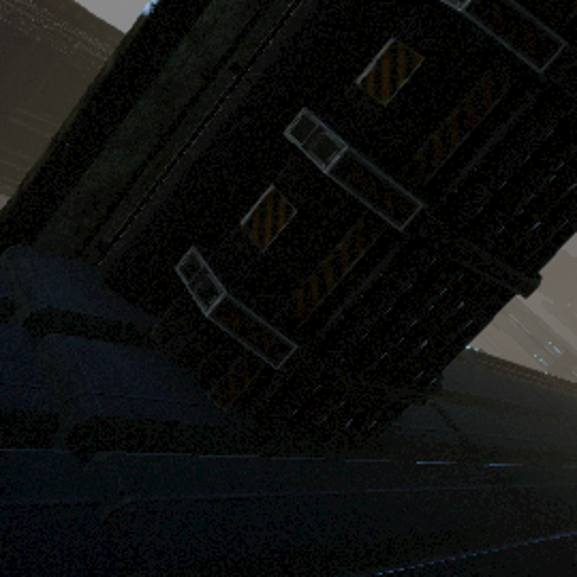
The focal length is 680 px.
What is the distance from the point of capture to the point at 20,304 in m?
4.79

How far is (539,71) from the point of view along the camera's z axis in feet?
14.4

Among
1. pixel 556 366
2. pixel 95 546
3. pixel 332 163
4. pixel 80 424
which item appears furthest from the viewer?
pixel 556 366

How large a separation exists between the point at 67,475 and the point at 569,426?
1241 centimetres

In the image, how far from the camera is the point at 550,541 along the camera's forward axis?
8.51 metres

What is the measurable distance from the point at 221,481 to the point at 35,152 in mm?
15319

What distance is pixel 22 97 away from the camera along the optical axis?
16.3 m

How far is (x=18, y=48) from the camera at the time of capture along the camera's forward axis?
50.1 ft

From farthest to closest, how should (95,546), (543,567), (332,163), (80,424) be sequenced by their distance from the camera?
(543,567) → (332,163) → (80,424) → (95,546)

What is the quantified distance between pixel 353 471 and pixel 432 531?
84 cm

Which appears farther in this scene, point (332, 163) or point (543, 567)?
point (543, 567)

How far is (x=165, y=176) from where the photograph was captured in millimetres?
5440

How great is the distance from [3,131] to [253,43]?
13602 millimetres

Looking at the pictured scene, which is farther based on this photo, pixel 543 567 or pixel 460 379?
pixel 460 379

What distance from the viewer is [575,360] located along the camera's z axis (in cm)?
5256

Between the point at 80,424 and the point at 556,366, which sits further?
the point at 556,366

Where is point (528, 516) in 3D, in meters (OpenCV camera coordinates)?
(2.58, 2.41, 8.66)

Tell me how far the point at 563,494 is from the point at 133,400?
7.33 meters

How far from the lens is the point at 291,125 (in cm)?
484

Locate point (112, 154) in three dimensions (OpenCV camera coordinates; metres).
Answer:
(-1.42, -1.07, 5.28)

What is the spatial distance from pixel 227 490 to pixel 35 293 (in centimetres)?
186

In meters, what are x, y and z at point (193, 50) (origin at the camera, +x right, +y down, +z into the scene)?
(-0.73, -1.84, 5.02)

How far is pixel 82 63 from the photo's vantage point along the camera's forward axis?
54.4ft
